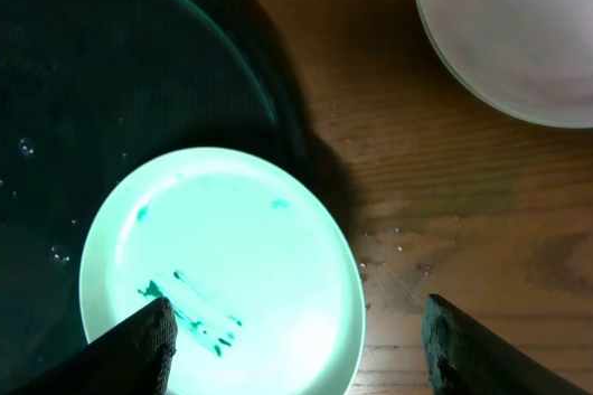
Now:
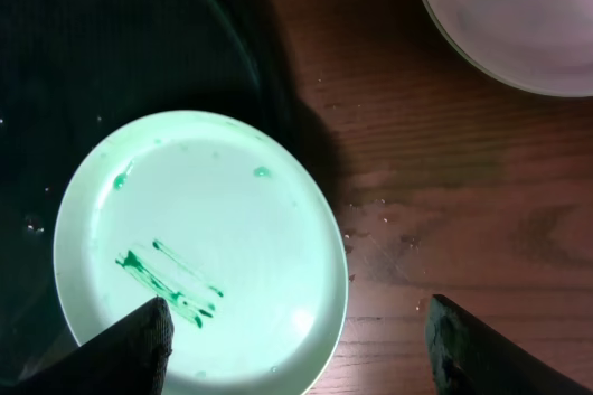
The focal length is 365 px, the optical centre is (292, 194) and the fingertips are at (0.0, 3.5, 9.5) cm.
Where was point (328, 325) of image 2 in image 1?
[346, 354]
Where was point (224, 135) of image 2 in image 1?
[242, 170]
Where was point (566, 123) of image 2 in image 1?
[577, 152]
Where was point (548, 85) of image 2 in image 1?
[554, 117]
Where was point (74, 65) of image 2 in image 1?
[102, 105]
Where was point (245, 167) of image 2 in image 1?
[263, 199]
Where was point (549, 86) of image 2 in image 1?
[556, 118]
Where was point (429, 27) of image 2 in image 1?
[436, 63]
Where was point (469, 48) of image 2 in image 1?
[475, 83]
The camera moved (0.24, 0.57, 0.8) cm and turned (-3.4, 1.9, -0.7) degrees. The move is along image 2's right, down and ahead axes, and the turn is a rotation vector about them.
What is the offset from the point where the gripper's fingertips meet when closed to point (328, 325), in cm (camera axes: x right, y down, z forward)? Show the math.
In image 1: (346, 354)
Lens distortion: small
With the camera's turn undone = (346, 354) rotated by (3.4, -1.9, 0.7) degrees = (331, 329)
Shift in y = 329 − 325 = 4 px, too small to triangulate
Depth by eye ≈ 20.4 cm
Right of the camera = (x − centre x) × depth ÷ focal length = (328 − 292) × 20.4 ÷ 365 = 2.0 cm
Down from the camera = (y − centre y) × depth ÷ focal length = (325 − 194) × 20.4 ÷ 365 = 7.3 cm
From the fingertips = (right, down, depth) − fingertips = (2.0, 7.3, 20.4) − (0.0, 3.5, 9.5) = (2.0, 3.8, 10.9) cm
Between the fingers? no
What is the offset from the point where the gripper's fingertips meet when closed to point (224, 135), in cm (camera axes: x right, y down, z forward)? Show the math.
In image 1: (242, 170)
Lens distortion: small
With the camera's turn undone = (242, 170) rotated by (3.4, -1.9, 0.7) degrees = (230, 147)
Shift in y = 147 − 135 = 12 px
Pixels from centre = 147 − 194 = -47 px
Depth = (focal length × move down − pixels from centre × move ahead) ÷ shift = (365 × 0.57 − (-47) × 0.8) ÷ 12 = (208.05 − (-37.6)) ÷ 12 = 245.65 ÷ 12 = 20.5 cm
Right of the camera = (x − centre x) × depth ÷ focal length = (224 − 292) × 20.5 ÷ 365 = -3.8 cm
Down from the camera = (y − centre y) × depth ÷ focal length = (135 − 194) × 20.5 ÷ 365 = -3.3 cm
From the fingertips = (right, down, depth) − fingertips = (-3.8, -3.3, 20.5) − (0.0, 3.5, 9.5) = (-3.8, -6.8, 11.0) cm
Between the fingers? no
